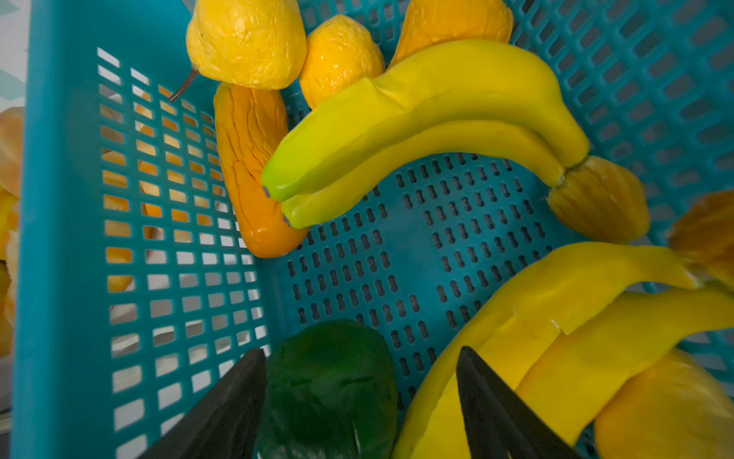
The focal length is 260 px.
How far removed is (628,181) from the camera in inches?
4.77

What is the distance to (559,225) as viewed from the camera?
163 millimetres

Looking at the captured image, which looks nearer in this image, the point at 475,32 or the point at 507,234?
the point at 475,32

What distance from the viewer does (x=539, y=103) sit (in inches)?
5.20

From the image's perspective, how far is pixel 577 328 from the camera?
114mm

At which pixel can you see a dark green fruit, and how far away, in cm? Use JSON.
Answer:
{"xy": [329, 381], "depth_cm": 10.0}

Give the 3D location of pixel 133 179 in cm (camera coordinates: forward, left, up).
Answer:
(11.7, 10.3, 1.7)

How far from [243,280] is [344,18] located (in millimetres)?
161

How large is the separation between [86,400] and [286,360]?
6.1cm

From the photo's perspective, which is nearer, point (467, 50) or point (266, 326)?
point (467, 50)

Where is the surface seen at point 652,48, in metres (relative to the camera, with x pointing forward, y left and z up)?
(0.108, -0.122, 0.067)

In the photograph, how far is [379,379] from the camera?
0.355ft

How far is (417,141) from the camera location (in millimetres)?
142

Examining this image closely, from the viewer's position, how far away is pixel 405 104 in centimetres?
11.9

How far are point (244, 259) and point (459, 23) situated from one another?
180mm

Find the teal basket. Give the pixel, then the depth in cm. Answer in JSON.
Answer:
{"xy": [60, 199], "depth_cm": 9.1}

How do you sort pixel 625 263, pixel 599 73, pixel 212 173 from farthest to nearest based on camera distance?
pixel 212 173 > pixel 599 73 > pixel 625 263

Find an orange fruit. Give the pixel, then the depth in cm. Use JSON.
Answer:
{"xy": [251, 167], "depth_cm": 15.1}

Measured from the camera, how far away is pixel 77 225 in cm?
9.3
